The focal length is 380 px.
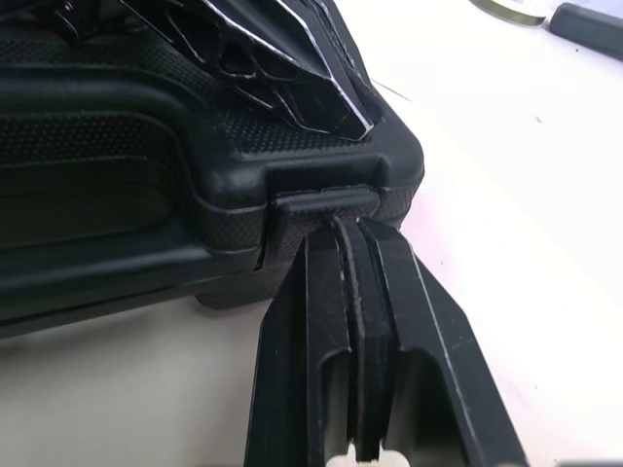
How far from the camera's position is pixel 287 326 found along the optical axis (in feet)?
0.203

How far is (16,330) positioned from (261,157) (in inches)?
2.32

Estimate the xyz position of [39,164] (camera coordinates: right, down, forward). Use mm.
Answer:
(-60, -15, 85)

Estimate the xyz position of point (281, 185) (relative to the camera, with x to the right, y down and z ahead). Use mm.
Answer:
(-6, -11, 83)

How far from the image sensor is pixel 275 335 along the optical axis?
6.2cm

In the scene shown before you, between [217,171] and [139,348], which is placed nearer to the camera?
[217,171]

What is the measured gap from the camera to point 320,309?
0.199 feet

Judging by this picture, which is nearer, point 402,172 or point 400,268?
point 400,268

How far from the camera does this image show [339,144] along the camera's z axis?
8.9cm

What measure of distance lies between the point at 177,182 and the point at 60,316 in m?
0.036

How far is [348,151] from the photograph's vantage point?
0.088 m

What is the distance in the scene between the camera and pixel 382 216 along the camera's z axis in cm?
9.8

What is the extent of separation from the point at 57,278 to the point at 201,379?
4.7 cm

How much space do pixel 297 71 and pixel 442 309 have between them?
0.056 metres

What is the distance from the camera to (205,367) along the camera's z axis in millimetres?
104

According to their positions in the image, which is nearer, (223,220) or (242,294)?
(223,220)

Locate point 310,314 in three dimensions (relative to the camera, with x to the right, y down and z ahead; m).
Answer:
(0.000, 0.013, 0.060)

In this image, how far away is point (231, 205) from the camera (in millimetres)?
77

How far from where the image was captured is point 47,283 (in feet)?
0.233

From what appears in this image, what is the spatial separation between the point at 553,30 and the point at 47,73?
0.442 m

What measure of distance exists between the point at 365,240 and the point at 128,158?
60 millimetres
